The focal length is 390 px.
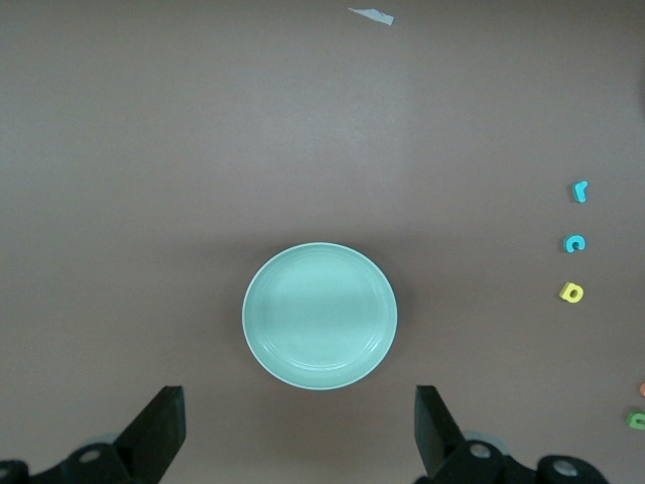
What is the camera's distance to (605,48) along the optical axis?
1.538 feet

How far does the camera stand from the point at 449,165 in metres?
0.490

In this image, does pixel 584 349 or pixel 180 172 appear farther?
pixel 584 349

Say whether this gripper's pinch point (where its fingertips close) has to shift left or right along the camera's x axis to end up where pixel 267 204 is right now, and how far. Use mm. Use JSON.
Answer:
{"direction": "left", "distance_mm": 63}

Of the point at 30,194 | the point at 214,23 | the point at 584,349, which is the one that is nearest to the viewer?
the point at 214,23

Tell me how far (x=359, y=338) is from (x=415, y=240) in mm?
149

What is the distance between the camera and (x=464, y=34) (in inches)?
18.26

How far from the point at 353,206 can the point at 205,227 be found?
0.627 feet

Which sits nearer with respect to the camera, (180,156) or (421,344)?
(180,156)

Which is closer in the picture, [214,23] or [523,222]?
[214,23]

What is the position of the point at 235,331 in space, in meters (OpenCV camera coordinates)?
(-0.121, 0.114, 0.524)

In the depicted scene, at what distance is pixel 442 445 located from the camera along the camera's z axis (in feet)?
0.373

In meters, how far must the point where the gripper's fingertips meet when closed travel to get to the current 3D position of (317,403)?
0.410

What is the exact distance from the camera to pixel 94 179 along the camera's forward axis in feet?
1.600

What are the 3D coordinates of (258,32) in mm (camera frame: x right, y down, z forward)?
(-80, -254, 461)

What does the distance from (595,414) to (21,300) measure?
80.6 cm

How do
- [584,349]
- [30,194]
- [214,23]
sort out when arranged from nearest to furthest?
[214,23] < [30,194] < [584,349]

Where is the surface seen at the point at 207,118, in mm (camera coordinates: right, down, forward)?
(-145, -157, 477)

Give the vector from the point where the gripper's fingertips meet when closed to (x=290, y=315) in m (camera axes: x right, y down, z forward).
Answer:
(-0.036, 0.028, 0.352)

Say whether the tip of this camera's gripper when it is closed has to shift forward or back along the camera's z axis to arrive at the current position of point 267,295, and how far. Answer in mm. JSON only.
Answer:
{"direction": "forward", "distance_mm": 344}

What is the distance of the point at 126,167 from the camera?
48.6 cm

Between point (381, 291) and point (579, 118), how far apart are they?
329 mm

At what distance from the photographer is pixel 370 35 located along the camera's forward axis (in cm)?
46.3

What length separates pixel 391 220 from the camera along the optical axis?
0.501 metres

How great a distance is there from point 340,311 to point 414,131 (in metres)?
0.247

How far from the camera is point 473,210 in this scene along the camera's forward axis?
1.640ft

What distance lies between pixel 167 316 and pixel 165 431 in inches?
16.44
